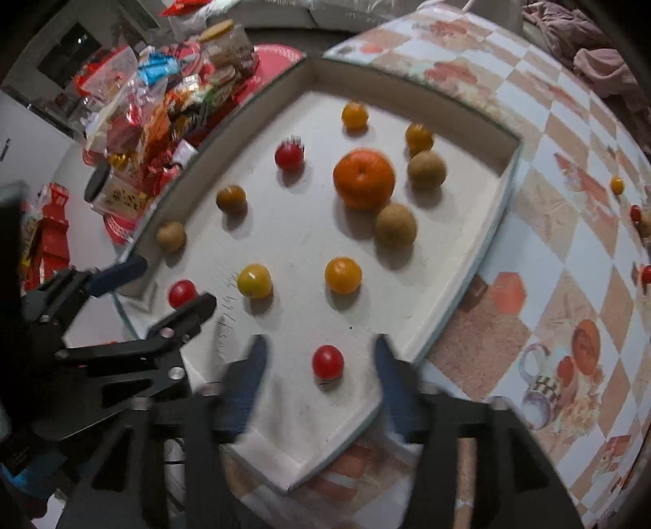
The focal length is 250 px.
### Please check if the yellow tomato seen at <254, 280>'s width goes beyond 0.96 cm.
Yes

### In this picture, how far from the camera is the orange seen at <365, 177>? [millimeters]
Seen from the camera, the orange seen at <365, 177> lies at a depth of 132 mm.

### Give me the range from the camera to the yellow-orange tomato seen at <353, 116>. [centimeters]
The yellow-orange tomato seen at <353, 116> appears at a camera distance of 16.4 cm.

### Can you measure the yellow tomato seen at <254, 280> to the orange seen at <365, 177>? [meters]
Going straight from the yellow tomato seen at <254, 280> to the orange seen at <365, 177> covers 0.089 m.

